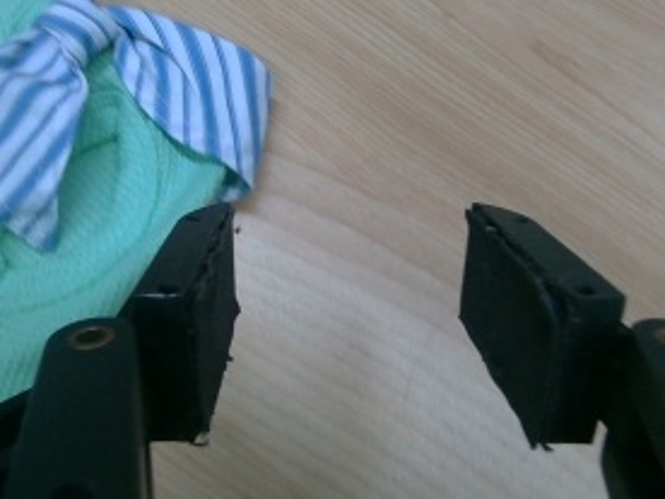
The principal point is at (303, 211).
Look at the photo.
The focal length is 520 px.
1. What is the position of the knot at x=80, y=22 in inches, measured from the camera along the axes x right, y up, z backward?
[-2.8, 2.3, -6.5]
